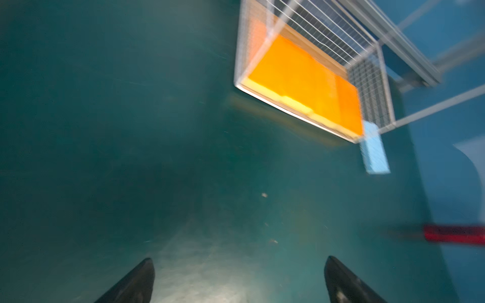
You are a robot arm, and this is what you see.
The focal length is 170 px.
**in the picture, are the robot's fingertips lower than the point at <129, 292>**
no

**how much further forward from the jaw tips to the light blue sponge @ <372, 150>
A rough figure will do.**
0.29 m

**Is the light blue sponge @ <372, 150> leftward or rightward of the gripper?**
right

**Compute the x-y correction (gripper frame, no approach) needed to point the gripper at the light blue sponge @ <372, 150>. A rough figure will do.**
right by 0.31 m and down by 0.05 m

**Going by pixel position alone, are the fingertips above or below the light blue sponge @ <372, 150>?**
below

